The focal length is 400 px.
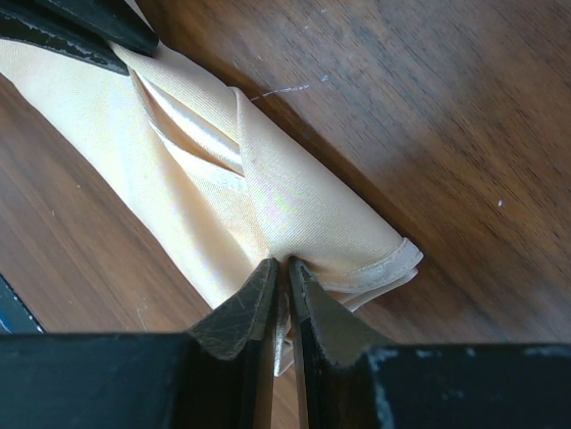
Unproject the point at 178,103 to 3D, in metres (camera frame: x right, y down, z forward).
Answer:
(-0.037, -0.038, 0.139)

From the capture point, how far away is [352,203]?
0.416 feet

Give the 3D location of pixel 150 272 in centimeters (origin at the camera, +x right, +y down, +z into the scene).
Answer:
(-7.5, 3.2, 22.1)

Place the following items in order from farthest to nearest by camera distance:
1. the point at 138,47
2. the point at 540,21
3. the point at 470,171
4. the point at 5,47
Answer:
the point at 5,47
the point at 138,47
the point at 470,171
the point at 540,21

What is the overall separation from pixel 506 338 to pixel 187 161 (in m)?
0.123

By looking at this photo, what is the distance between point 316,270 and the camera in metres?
0.138

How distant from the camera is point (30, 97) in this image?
20.2cm

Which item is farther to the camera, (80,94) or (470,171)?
(80,94)

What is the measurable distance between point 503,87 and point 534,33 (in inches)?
0.51

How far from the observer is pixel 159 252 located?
209mm

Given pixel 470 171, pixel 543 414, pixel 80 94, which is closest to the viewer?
pixel 543 414

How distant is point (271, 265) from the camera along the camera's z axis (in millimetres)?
133

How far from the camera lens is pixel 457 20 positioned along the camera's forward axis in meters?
0.098

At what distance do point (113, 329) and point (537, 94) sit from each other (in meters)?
0.277

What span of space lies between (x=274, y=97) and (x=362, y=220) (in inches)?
1.98

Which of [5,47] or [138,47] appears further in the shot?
[5,47]

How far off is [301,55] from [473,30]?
49 millimetres

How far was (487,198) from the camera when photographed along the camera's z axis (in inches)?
4.36

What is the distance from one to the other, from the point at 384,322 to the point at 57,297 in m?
0.271

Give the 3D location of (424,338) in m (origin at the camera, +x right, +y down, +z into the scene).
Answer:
(0.049, 0.044, 0.140)

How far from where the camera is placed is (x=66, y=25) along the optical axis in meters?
0.118

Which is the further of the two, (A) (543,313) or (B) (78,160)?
(B) (78,160)

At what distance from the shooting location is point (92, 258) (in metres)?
0.253
